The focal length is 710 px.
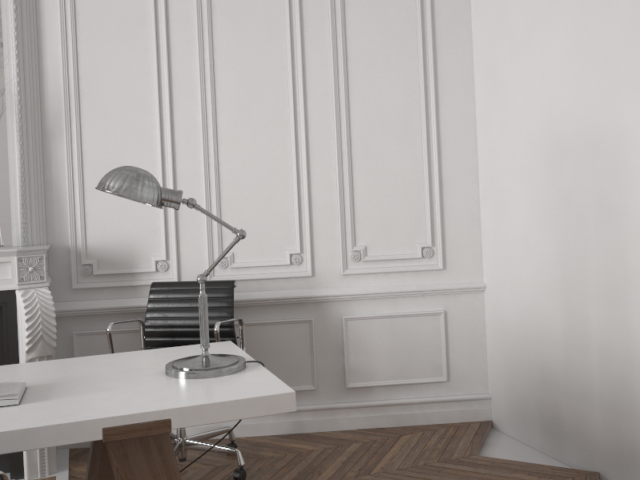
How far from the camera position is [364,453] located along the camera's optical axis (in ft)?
12.2

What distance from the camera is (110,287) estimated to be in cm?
399

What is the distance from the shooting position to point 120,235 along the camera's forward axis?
13.1ft

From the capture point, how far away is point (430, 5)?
4.02 metres

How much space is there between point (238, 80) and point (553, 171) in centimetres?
179

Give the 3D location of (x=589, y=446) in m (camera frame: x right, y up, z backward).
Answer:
(1.26, -0.96, -3.35)

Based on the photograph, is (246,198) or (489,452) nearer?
(489,452)

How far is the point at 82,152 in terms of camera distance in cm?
396

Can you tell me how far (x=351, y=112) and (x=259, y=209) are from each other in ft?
2.52

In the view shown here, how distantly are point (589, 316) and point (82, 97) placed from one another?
2895 millimetres

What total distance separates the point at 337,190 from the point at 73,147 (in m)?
1.51

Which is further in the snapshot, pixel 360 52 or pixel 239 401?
pixel 360 52

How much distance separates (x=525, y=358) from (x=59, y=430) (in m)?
2.61

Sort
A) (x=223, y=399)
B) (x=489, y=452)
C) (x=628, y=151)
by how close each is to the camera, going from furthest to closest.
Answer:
1. (x=489, y=452)
2. (x=628, y=151)
3. (x=223, y=399)

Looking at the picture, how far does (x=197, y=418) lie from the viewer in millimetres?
1990

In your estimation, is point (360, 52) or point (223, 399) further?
point (360, 52)

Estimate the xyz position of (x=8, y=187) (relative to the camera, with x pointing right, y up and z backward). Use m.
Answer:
(-1.70, 0.28, -3.85)

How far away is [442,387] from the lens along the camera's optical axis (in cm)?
414

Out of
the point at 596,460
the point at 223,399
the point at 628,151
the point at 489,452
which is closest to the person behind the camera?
the point at 223,399

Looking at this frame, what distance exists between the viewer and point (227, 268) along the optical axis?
13.2 ft

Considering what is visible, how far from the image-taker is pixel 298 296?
4024 millimetres

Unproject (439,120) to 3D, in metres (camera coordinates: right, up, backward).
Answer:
(0.69, 0.69, -4.07)

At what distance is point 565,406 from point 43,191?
2982mm
